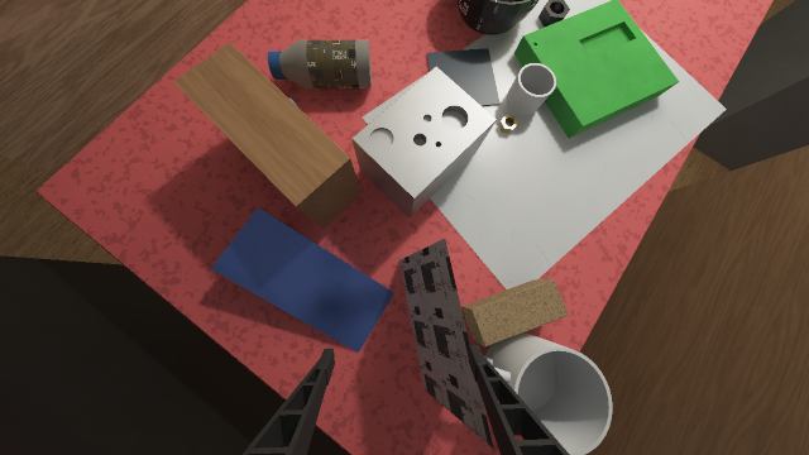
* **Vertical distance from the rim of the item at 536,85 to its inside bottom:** 3.2 cm
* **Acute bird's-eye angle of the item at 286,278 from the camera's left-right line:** 31 degrees
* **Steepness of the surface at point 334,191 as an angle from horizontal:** 90 degrees
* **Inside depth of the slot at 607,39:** 0.7 cm
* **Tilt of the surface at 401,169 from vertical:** 90 degrees
